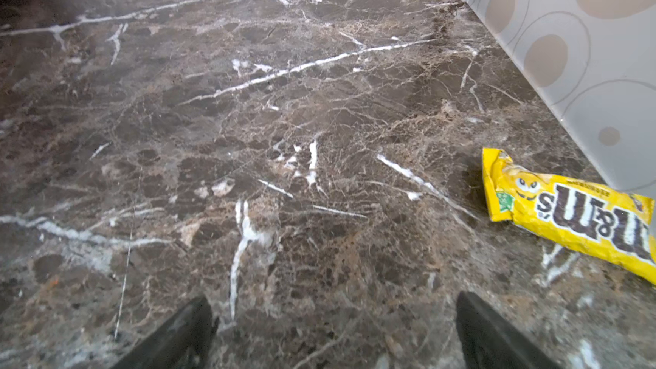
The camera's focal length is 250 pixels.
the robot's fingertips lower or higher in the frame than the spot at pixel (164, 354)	higher
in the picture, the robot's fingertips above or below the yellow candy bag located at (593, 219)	below
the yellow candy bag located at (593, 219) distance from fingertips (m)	0.18
